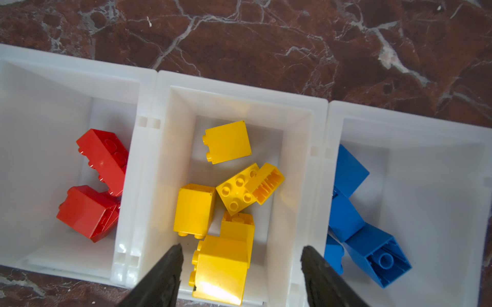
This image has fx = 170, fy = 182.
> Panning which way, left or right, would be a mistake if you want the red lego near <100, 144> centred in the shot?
Right
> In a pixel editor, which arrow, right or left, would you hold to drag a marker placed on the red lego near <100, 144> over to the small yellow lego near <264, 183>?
Right
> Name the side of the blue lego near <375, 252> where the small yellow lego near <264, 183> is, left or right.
Left
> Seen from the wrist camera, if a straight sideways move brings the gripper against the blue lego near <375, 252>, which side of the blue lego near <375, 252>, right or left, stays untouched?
Right
